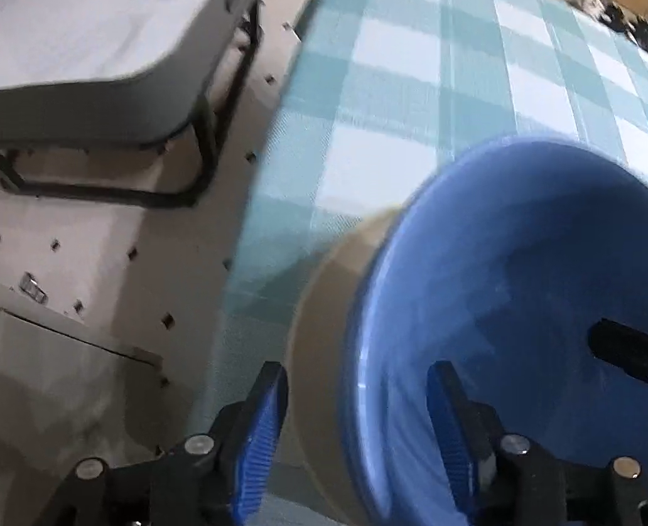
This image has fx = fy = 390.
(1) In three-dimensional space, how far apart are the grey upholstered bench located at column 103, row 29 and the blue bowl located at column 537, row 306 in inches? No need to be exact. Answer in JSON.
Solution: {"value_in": 23}
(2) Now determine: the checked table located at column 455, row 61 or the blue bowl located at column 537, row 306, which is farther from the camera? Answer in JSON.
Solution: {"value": "checked table"}
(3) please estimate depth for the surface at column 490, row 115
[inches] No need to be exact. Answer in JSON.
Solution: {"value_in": 11}
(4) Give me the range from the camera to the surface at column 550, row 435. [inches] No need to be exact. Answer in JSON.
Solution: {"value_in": 5}
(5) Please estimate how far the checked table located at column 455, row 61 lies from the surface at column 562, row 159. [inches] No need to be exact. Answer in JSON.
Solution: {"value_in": 10}
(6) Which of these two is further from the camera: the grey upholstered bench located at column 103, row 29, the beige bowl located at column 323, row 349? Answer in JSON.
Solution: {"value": "grey upholstered bench"}
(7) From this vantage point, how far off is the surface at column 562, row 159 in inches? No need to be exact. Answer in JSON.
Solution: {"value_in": 4}
